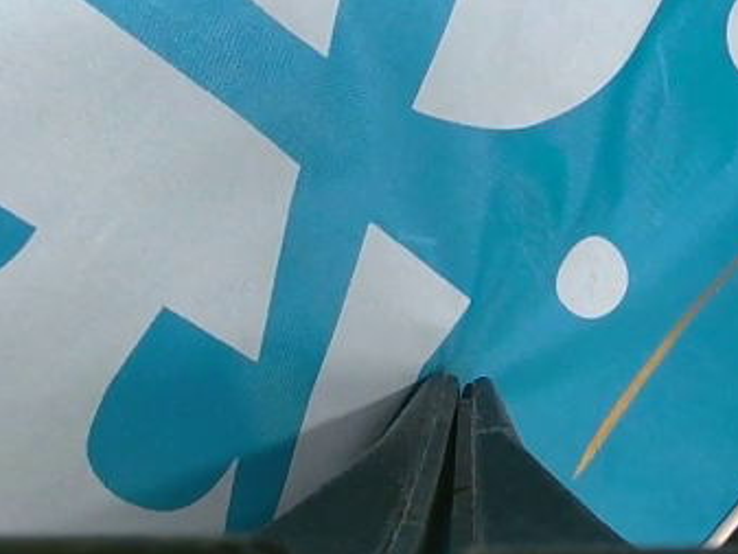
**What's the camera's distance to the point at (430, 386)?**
138 mm.

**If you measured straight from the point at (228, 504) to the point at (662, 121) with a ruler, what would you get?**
106 mm.

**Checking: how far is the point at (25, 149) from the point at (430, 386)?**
67 mm.

